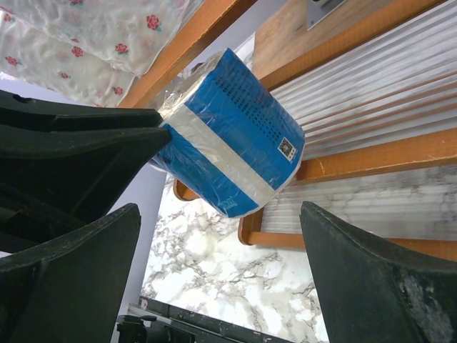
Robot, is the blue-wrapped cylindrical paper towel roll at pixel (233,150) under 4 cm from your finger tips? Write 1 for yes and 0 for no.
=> 0
